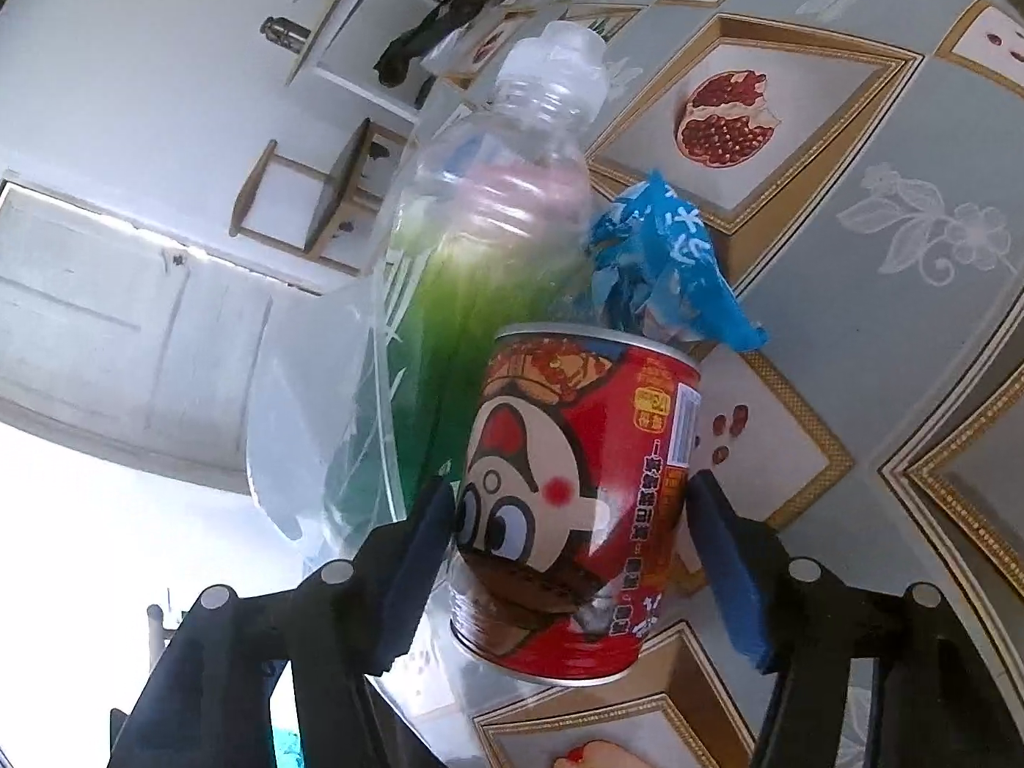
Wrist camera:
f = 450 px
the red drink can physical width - 5.4 cm.
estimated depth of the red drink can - 9.8 cm.
